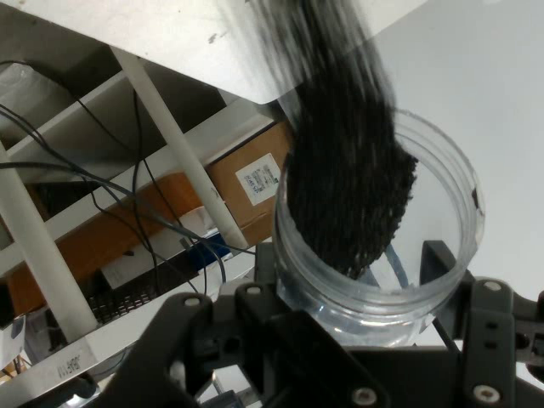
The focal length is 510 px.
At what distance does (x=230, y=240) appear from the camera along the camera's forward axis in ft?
3.296

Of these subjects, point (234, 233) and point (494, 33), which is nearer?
point (494, 33)

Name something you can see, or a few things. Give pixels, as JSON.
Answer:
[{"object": "granules", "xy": [344, 171]}]

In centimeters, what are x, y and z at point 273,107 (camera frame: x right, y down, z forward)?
(0.1, -22.6, 121.5)

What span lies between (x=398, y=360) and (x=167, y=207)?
1.063 m

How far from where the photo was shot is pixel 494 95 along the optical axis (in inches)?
35.41

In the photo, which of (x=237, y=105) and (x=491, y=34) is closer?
(x=491, y=34)

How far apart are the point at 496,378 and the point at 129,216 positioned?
113.1 cm

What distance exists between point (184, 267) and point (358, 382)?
111.0cm

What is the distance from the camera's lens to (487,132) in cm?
91.3

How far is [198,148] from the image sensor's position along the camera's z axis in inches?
44.00

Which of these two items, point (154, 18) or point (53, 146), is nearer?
point (154, 18)

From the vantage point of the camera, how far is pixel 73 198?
1.597 metres

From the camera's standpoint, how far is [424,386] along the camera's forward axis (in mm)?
105

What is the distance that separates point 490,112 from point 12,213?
768 mm

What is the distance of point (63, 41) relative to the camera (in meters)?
1.268

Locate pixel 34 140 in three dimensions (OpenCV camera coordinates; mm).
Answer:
(-555, -146, 1208)

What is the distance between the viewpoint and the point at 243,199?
1.263 m
